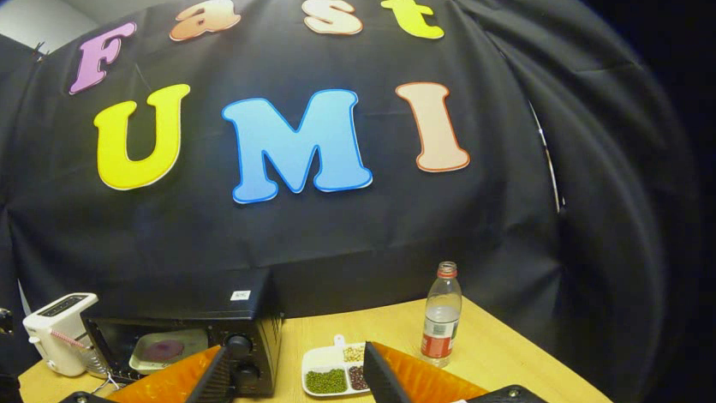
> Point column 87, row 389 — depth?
Approximately 19.8 centimetres
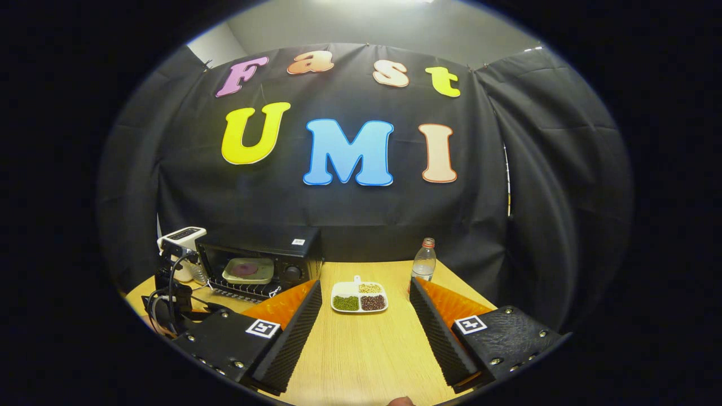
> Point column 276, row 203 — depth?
Approximately 64.2 centimetres
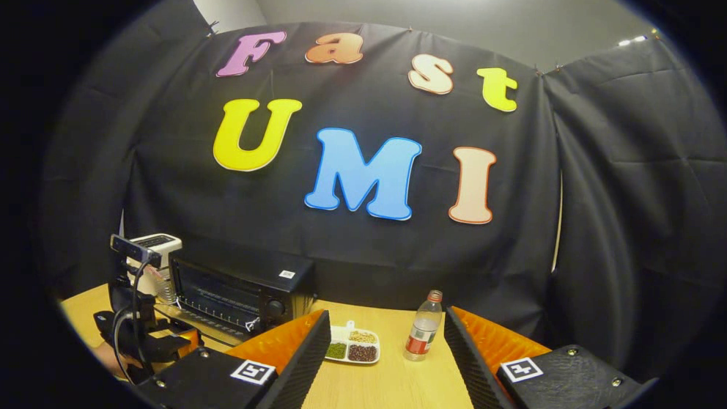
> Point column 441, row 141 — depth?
Approximately 74.2 centimetres
